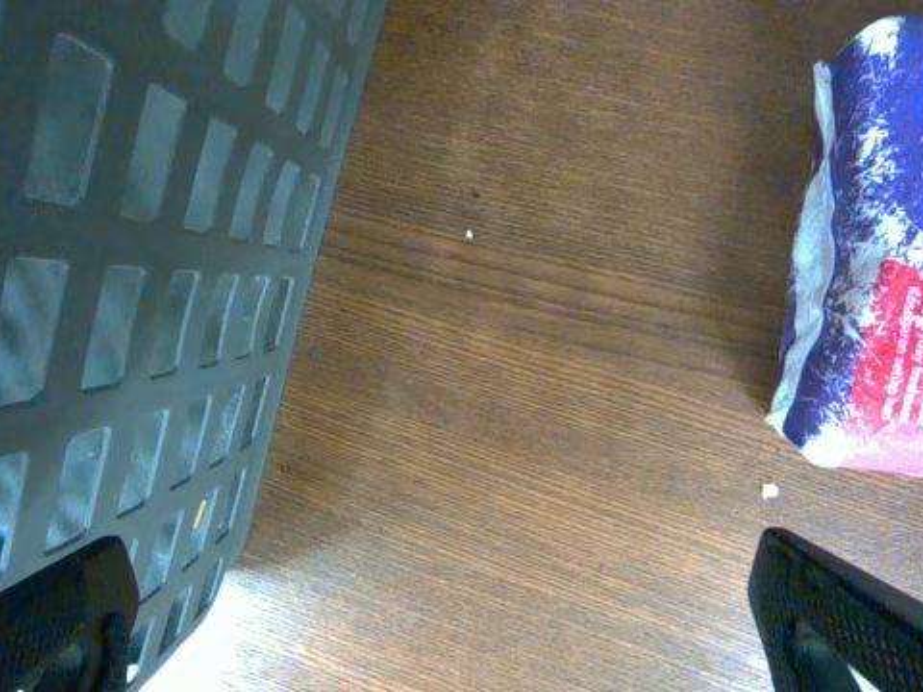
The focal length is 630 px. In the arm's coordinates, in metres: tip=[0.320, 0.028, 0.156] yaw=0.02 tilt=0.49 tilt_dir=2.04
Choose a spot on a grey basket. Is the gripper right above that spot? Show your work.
Grey basket: at (93, 143)
Going straight down, the gripper lands at: (537, 423)
Offset right in the picture ≈ -0.067 m
Offset up in the picture ≈ 0.069 m
Picture right, in the arm's axes = (cos(yaw), sin(yaw)) = (cos(0.02), sin(0.02)) = (1.000, 0.020)
Picture up, in the arm's axes = (-sin(yaw), cos(yaw)) = (-0.020, 1.000)
Move = offset right · picture right + offset up · picture up = -0.067 · (1.000, 0.020) + 0.069 · (-0.020, 1.000) = (-0.068, 0.068) m
Target = tip + move = (0.320, 0.028) + (-0.068, 0.068) = (0.252, 0.096) m
Distance to move = √((-0.068)² + 0.068²) = 0.096 m
Lined up (within 0.02 m)? 0.096 ≥ 0.02, so no
